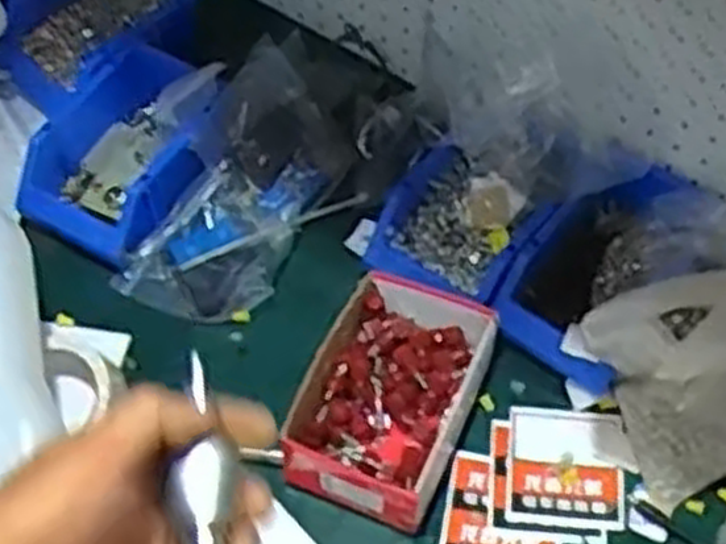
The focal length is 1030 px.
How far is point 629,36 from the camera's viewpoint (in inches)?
32.04

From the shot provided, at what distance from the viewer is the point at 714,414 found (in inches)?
30.18

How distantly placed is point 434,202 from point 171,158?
22.4 centimetres

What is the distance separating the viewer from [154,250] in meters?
0.904

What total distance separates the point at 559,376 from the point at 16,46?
0.564 meters

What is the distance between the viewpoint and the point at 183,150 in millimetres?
892

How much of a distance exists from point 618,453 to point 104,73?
0.551 metres

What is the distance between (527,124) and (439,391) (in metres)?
0.234

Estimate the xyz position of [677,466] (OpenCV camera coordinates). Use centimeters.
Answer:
(24.1, 14.9, 77.5)

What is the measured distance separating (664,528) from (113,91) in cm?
60.2

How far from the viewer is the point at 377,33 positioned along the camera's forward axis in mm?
1002

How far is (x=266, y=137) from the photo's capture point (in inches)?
36.95

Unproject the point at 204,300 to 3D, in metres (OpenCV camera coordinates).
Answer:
(-0.130, 0.025, 0.858)

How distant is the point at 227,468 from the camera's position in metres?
0.452

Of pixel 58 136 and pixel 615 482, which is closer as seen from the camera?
pixel 615 482

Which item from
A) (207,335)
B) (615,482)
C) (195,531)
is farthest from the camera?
(207,335)

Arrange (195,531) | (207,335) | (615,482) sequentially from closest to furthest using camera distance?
(195,531) < (615,482) < (207,335)

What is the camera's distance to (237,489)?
45.4 cm

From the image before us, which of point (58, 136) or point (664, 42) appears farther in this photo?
point (58, 136)

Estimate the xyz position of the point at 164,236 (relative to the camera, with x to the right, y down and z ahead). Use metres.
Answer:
(-0.171, -0.029, 0.905)

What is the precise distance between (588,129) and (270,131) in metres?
0.276

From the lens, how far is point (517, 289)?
83.9 centimetres
